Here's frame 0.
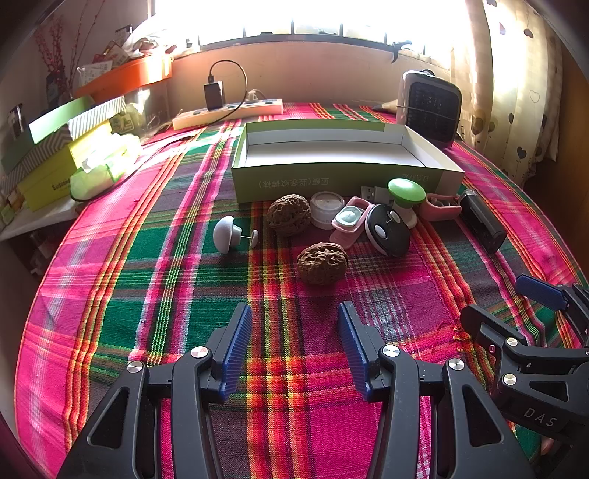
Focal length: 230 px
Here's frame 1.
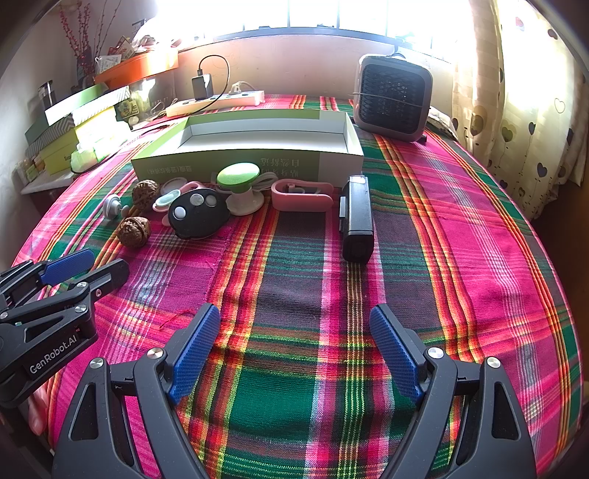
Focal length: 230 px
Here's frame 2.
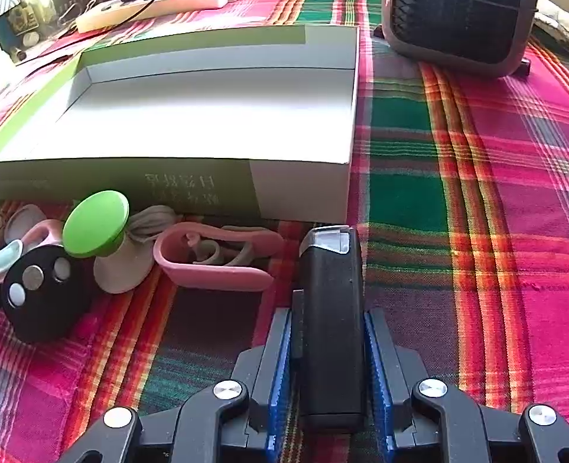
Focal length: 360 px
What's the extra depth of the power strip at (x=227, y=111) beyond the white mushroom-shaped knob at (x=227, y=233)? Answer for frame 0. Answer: about 26.3 centimetres
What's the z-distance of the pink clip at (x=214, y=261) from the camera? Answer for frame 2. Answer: about 13.8 centimetres
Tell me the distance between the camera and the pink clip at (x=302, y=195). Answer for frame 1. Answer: about 16.4 centimetres
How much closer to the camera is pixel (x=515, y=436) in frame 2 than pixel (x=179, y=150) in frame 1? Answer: 21.4 centimetres
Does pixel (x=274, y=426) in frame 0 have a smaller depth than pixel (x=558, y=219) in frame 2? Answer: yes
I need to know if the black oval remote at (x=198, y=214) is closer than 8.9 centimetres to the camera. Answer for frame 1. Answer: no
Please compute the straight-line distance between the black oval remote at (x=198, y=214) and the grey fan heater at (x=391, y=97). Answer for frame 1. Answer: about 29.8 centimetres
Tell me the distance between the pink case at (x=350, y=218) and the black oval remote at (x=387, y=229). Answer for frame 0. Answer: about 2.7 centimetres
